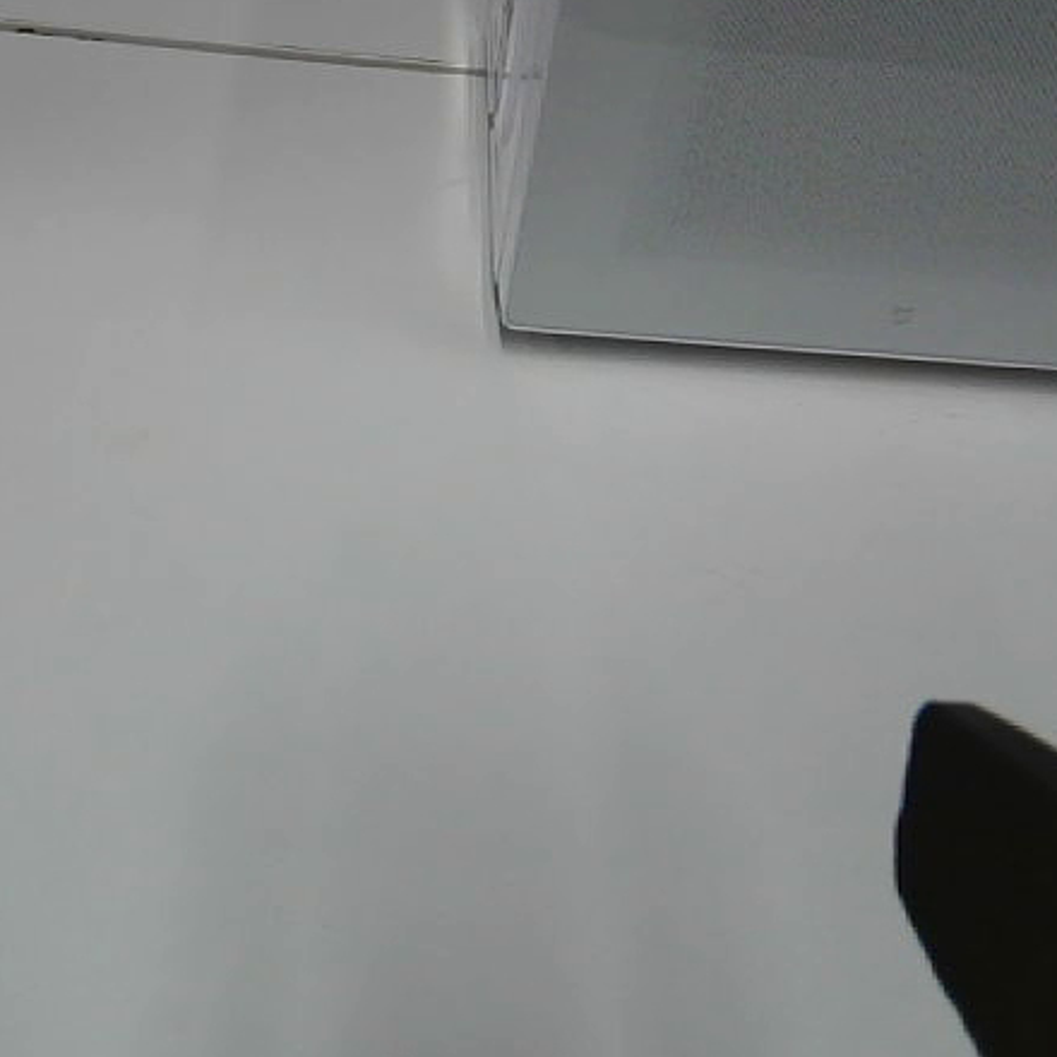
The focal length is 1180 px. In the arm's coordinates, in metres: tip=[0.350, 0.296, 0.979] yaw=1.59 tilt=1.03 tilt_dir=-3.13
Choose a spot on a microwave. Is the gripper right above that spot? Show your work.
Microwave: at (868, 157)
Where the gripper would land: below the picture
Offset right in the picture ≈ 0.178 m
Offset up in the picture ≈ 0.340 m
Picture right, in the arm's axes = (cos(yaw), sin(yaw)) = (cos(1.59), sin(1.59)) = (-0.019, 1.000)
Picture up, in the arm's axes = (-sin(yaw), cos(yaw)) = (-1.000, -0.019)
Move = offset right * picture right + offset up * picture up = 0.178 * (-0.019, 1.000) + 0.340 * (-1.000, -0.019) = (-0.343, 0.172) m
New position = tip + move = (0.350, 0.296) + (-0.343, 0.172) = (0.007, 0.468) m
Length of the move = sqrt((-0.343)^2 + 0.172^2) = 0.384 m
Lined up (within 0.02 m)? 0.384 >= 0.02, so no
